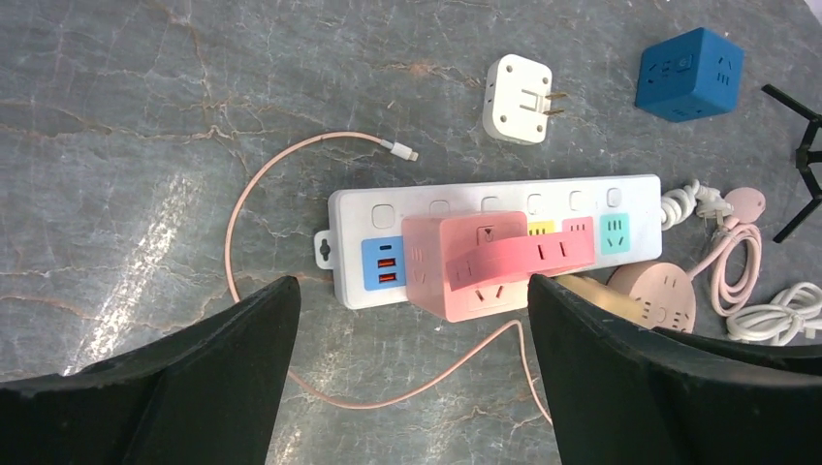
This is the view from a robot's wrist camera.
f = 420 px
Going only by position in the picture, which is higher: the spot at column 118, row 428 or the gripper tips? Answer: The gripper tips.
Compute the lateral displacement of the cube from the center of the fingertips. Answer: 24.0 cm right.
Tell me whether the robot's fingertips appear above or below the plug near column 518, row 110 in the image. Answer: Below.
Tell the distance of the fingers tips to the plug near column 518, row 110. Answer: 23.2 cm.
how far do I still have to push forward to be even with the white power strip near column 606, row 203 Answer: 16.4 cm.
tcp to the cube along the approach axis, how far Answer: 25.7 cm.
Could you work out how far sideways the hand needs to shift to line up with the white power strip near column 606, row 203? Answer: 16.3 cm right.
